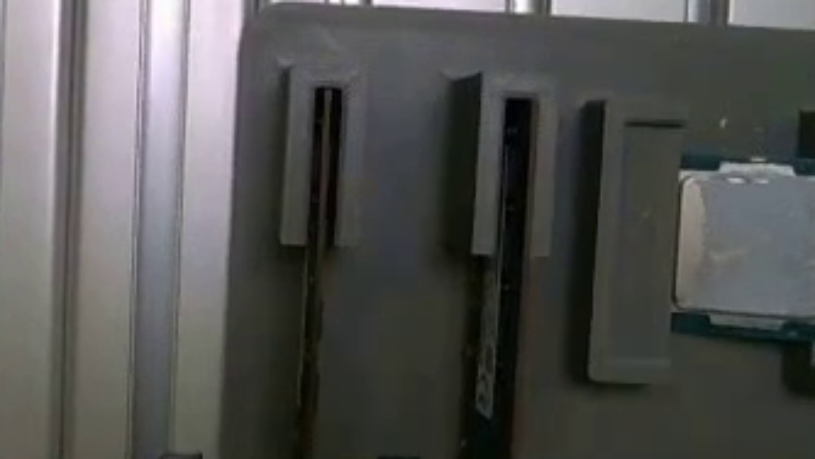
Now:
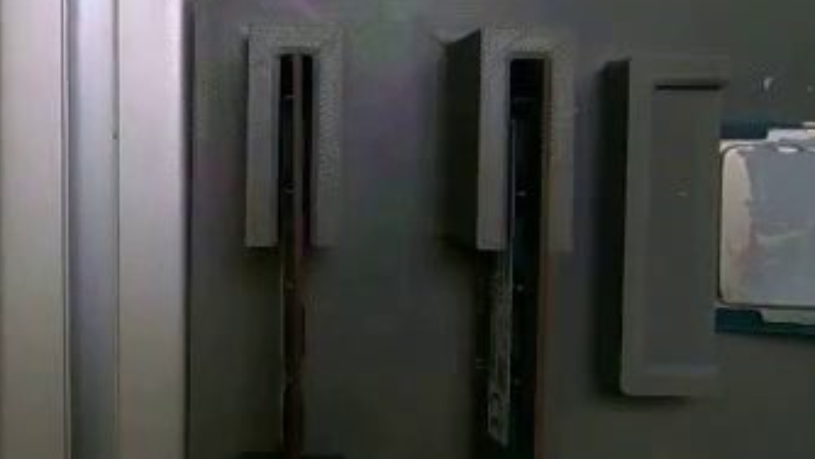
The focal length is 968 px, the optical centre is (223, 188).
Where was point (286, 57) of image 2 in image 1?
[320, 89]
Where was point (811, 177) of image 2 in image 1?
[754, 204]
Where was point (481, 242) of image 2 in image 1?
[476, 248]
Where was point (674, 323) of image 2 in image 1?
[637, 322]
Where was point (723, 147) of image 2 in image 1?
[682, 176]
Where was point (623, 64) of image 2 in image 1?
[600, 104]
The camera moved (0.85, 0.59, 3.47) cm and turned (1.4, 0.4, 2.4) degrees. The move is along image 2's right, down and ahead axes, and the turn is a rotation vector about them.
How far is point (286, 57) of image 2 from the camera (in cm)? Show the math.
Same point in image 1: (320, 89)
Lens distortion: small
With the camera's turn undone = (320, 89) rotated by (-1.4, -0.4, -2.4) degrees = (309, 109)
Shift in y = 109 - 57 = 52 px
Pixels from centre = 109 - 188 = -79 px
Depth = (focal length * move down - pixels from centre * move ahead) / shift = (968 * 0.59 - (-79) * 3.47) / 52 = (571.12 - (-274.13)) / 52 = 845.25 / 52 = 16.3 cm
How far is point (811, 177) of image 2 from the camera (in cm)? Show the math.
Same point in image 1: (754, 204)
Lens distortion: small
With the camera's turn undone = (754, 204) rotated by (-1.4, -0.4, -2.4) degrees = (746, 206)
Shift in x = 746 - 811 = -65 px
Pixels from centre = 746 - 223 = 523 px
Depth = (focal length * move right - pixels from centre * move ahead) / shift = (968 * 0.85 - 523 * 3.47) / (-65) = (822.8 - 1814.81) / (-65) = -992.01 / (-65) = 15.3 cm
